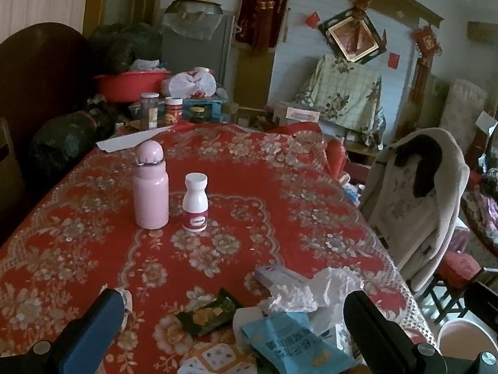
The blue snack bag seen at column 305, row 361: which way does the pink flask seen at column 151, row 182 have to move to get there, right or left? -> right
Which way in the image, up or down, should the robot move the blue snack bag seen at column 305, row 361 to put it at the pink flask seen at column 151, row 182? -> up
Would a finger opening of 5 cm be wide enough for the pink flask seen at column 151, row 182? Reply YES or NO. -> NO.
